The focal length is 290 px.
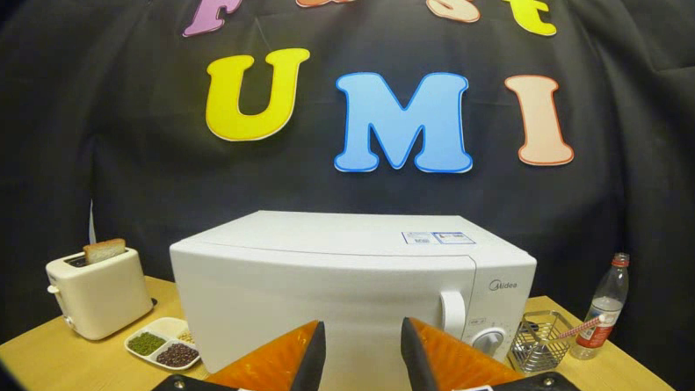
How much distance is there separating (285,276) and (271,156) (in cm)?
51.2

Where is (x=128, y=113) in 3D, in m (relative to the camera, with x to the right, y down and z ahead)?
(-0.706, -0.309, 0.690)

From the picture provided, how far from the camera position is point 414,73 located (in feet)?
2.201

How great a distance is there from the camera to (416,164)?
0.668 m

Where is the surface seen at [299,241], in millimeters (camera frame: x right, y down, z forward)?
(-54, 58, 312)

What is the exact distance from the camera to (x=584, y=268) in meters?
0.553

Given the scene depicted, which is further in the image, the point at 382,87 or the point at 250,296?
the point at 382,87

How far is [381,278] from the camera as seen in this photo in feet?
0.789

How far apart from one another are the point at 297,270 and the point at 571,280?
0.740m

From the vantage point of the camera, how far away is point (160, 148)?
701mm

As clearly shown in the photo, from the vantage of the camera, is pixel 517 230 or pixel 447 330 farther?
pixel 517 230

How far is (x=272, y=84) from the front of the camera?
704 mm

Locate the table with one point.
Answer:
[58,381]

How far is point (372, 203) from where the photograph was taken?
685 mm

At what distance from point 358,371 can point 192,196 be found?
2.159ft

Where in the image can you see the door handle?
[452, 313]

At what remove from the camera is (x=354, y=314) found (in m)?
0.246

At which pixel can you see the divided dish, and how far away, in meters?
(163, 343), 0.352 meters

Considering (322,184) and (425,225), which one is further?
(322,184)

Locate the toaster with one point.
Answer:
(97, 293)

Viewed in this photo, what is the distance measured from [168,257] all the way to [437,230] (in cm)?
73.9
